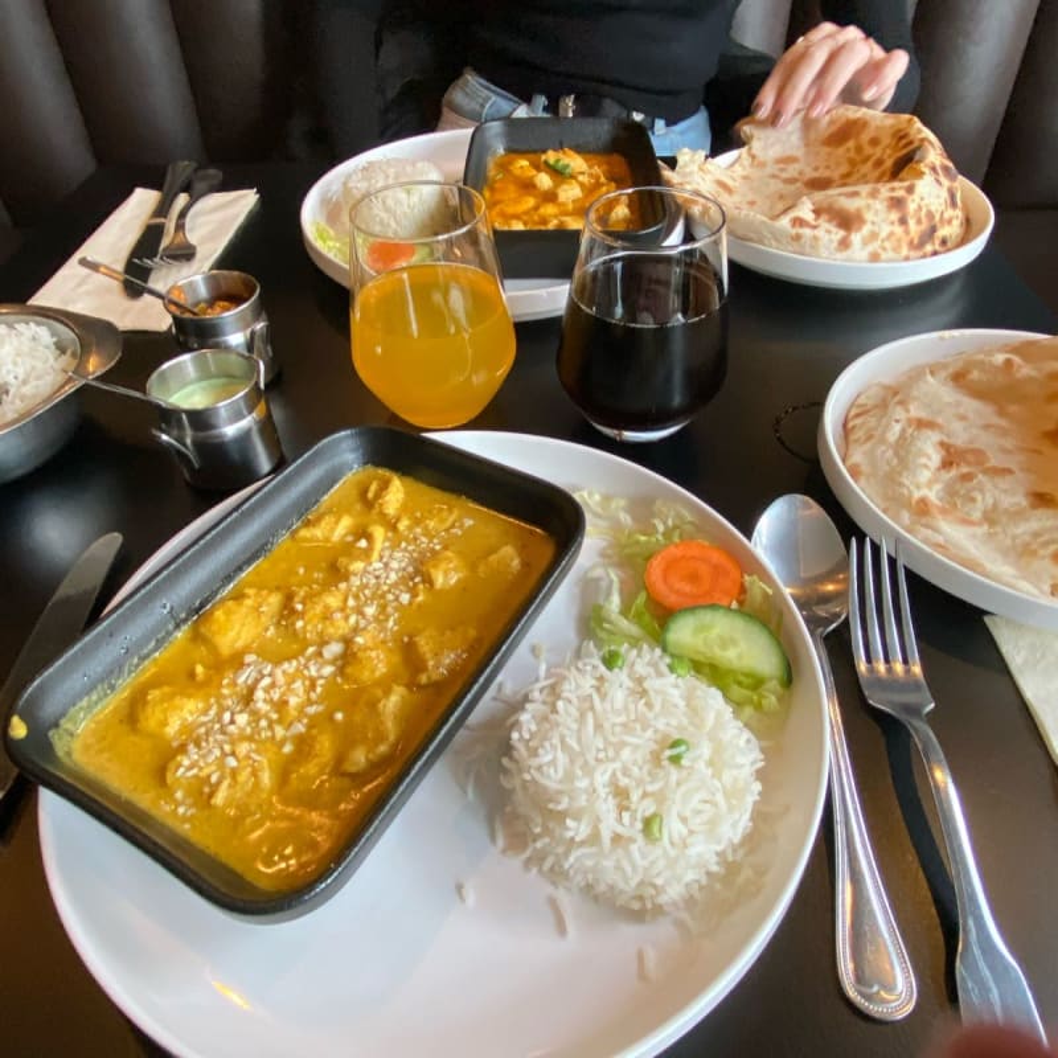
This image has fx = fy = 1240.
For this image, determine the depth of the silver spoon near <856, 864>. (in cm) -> 38.6 cm
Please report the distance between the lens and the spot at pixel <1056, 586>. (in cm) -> 44.2 cm
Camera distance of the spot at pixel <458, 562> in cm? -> 46.2 cm
